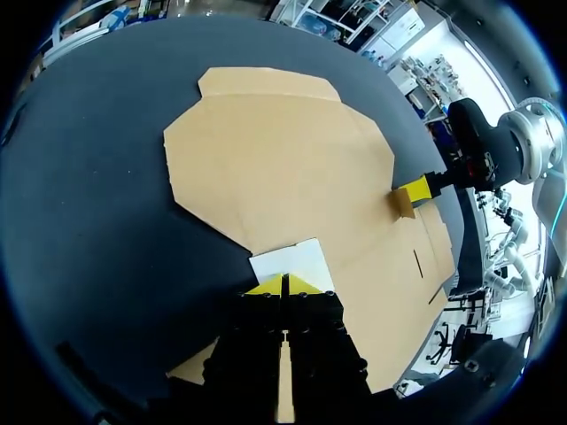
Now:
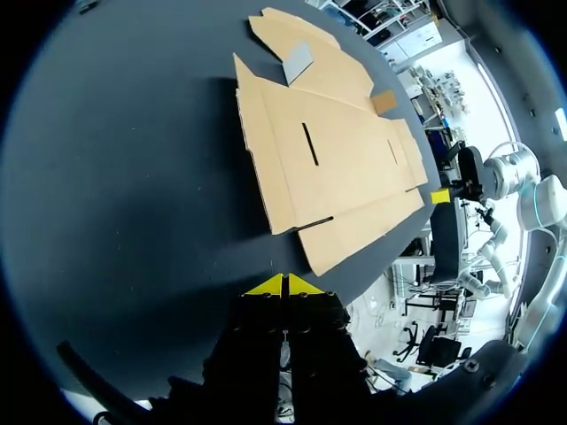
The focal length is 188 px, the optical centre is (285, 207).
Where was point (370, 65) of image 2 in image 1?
[379, 102]
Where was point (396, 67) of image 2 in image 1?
[386, 64]
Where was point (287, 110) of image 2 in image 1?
hidden
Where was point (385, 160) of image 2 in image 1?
[409, 295]
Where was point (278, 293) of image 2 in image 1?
on the gripper
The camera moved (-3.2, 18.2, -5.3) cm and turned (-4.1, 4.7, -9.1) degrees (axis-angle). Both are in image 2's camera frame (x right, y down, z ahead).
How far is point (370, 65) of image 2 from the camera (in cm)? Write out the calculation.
In image 1: (379, 102)
Lens distortion: too large to triangulate
Estimated depth ≈ 35.6 cm
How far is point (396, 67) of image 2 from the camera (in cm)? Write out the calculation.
In image 1: (386, 64)
Lens distortion: too large to triangulate
Estimated depth ≈ 258.2 cm
